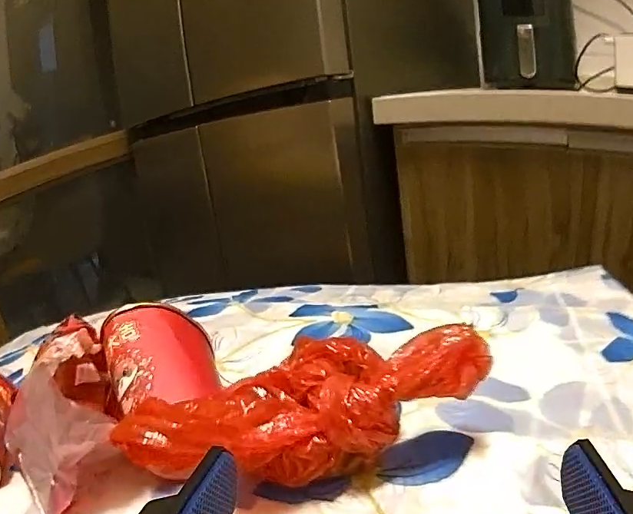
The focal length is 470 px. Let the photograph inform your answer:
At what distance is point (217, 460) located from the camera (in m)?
0.104

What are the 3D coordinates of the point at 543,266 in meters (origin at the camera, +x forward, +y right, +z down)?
(0.743, 0.390, 0.009)

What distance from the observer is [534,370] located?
27.1 cm

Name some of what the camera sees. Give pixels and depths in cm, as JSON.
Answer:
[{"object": "red bag", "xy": [314, 416], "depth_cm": 18.3}]

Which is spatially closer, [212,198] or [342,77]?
[342,77]

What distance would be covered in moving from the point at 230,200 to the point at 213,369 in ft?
2.531

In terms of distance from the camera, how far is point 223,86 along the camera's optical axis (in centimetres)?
88.2

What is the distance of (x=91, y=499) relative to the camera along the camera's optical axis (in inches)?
8.18

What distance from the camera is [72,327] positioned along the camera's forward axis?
0.763ft

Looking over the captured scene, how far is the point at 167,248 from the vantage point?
122.6 centimetres

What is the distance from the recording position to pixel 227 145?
0.934 meters

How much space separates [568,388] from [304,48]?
682mm

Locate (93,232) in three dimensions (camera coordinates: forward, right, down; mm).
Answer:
(1234, -641, -89)

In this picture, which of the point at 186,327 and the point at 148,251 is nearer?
the point at 186,327

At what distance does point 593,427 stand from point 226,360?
0.813ft

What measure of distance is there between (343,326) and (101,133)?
46.50 inches

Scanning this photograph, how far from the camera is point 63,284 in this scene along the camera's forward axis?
1.177 metres

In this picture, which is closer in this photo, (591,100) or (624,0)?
(591,100)
